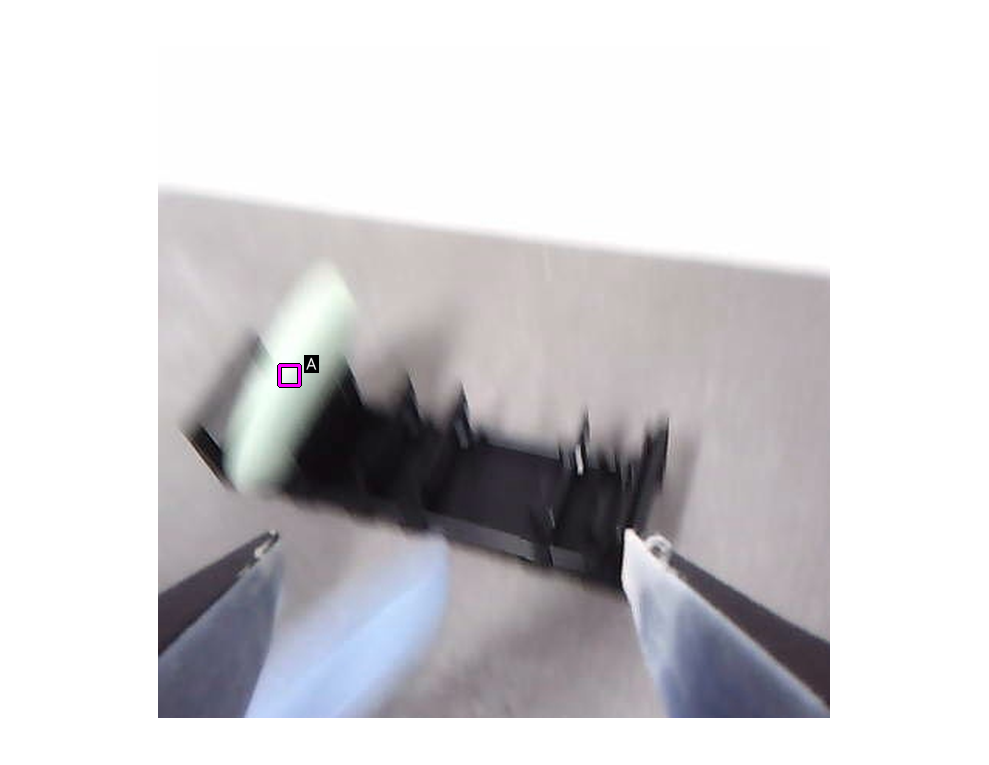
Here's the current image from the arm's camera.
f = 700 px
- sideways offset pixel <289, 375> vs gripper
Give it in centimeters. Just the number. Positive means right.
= -13.9
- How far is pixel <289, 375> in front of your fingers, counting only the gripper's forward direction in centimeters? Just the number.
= 40.7
